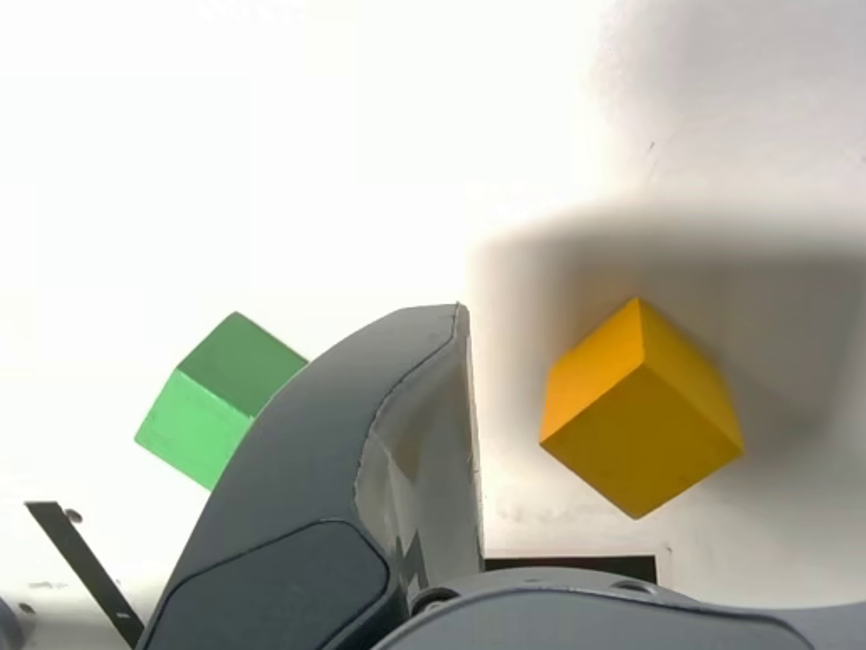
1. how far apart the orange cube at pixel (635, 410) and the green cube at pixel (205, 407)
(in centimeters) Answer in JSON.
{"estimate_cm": 12.9}
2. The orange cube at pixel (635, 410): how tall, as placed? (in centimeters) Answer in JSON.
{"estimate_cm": 4.1}
